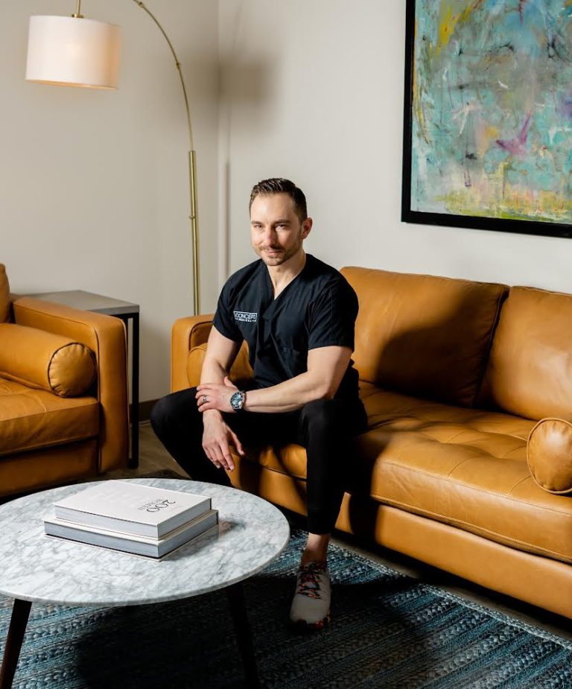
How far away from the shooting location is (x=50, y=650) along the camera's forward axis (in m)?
2.03

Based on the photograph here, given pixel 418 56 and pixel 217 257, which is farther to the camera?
pixel 217 257

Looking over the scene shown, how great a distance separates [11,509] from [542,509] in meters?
1.20

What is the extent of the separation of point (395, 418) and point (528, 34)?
4.48ft

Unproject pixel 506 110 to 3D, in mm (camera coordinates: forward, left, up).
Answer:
(3004, -759, 806)

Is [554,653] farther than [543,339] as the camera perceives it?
No

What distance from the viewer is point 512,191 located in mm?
3029

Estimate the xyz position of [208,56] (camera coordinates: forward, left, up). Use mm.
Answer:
(4125, 365, 1361)

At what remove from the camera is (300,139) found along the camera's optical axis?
384 centimetres

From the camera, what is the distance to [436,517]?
2.21m

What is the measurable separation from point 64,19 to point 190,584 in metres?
2.24

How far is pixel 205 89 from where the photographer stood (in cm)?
414

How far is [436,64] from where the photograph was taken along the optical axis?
3.20m

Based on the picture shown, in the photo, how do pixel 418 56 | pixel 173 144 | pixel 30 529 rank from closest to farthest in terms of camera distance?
1. pixel 30 529
2. pixel 418 56
3. pixel 173 144

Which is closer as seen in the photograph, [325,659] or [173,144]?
[325,659]

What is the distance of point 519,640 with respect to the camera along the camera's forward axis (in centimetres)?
210

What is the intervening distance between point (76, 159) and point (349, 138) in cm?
117

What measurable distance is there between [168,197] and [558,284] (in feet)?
6.24

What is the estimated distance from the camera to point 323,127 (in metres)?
3.72

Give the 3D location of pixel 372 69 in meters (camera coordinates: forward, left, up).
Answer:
(3.49, -0.34, 1.10)

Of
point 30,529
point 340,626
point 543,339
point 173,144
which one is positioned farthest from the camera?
point 173,144

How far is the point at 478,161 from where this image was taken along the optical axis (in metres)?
3.12

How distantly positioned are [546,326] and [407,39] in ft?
4.28
